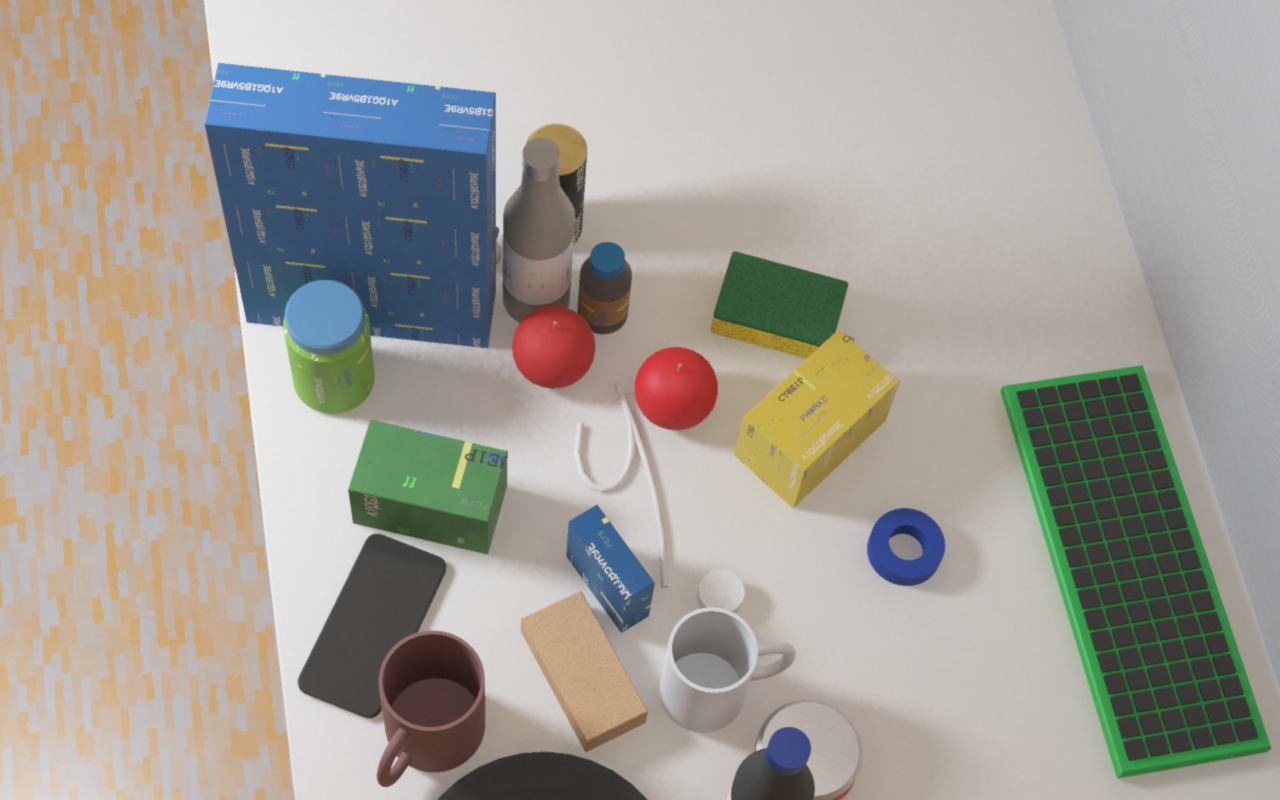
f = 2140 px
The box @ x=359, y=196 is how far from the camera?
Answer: 1.68 m
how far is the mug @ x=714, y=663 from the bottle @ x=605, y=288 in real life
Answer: 0.33 m
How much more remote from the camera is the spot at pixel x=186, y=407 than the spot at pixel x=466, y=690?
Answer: 0.84 m
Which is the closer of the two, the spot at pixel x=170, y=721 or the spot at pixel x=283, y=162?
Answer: The spot at pixel x=283, y=162
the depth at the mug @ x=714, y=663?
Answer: 1.76 m
